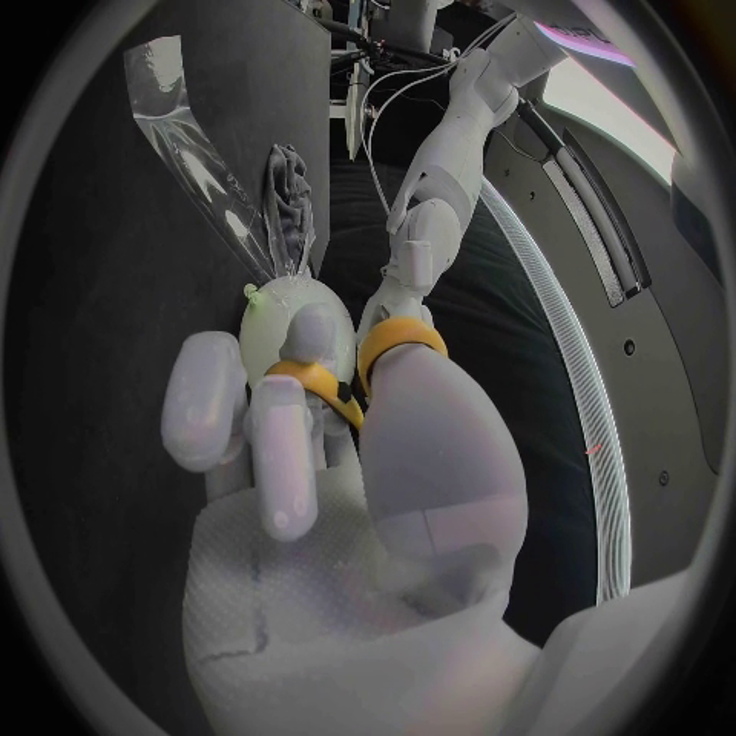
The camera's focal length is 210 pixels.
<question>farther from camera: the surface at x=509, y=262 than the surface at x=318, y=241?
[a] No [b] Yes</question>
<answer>b</answer>
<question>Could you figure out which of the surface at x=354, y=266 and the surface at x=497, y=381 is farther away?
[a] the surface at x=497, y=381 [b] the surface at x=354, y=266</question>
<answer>b</answer>
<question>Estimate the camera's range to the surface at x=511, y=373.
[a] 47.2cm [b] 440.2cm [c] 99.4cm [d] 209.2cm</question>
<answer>c</answer>
